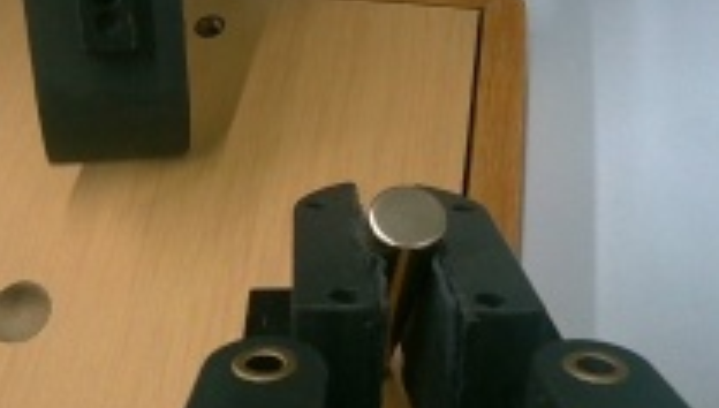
Q1. Tell me which of pixel <437, 74> and pixel <606, 209> sits nearer to the lens.
A1. pixel <606, 209>

Q2. distance from camera to pixel <402, 278>? No need to be exact.
A2. 10 cm

Q3. Please give distance of pixel <402, 278> from pixel <641, 288>. No need to be exact.
A3. 5 cm

Q4. What's the depth of pixel <641, 288> in this frame? No need to be exact.
A4. 13 cm

